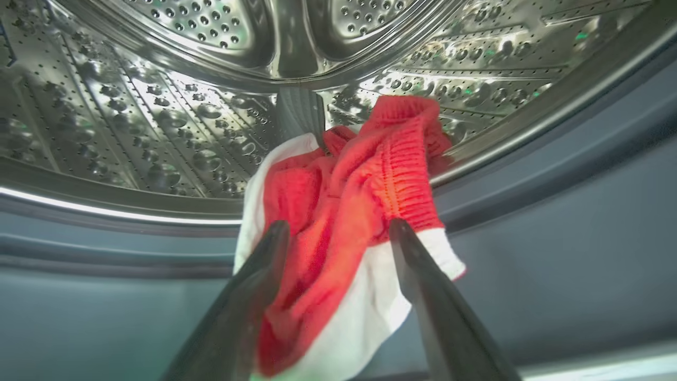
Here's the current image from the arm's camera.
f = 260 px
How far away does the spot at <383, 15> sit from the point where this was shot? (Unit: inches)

13.0 inches.

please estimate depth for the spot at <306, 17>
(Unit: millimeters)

The camera is 330 millimeters from the spot at <306, 17>.

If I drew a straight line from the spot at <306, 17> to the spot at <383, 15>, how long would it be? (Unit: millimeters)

Somewhere around 100 millimeters.

